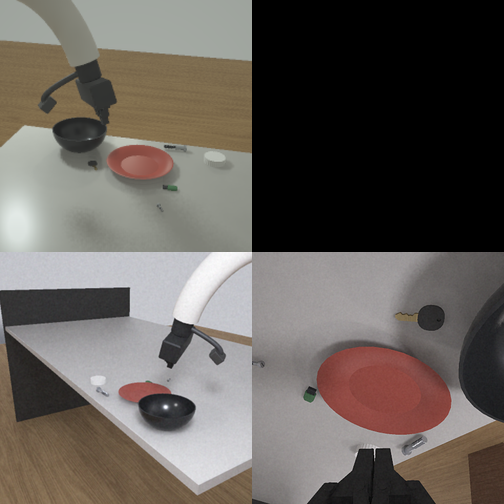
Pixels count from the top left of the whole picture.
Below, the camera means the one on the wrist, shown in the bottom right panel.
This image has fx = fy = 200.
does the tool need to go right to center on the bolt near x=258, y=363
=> no
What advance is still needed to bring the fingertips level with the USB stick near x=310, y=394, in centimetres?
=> 17.0 cm.
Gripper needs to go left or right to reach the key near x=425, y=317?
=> Confirmed: right.
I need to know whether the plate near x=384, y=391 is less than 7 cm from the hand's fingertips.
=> no
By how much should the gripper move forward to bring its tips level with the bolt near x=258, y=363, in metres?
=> Around 0.167 m forward.
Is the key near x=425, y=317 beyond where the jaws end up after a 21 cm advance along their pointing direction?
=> no
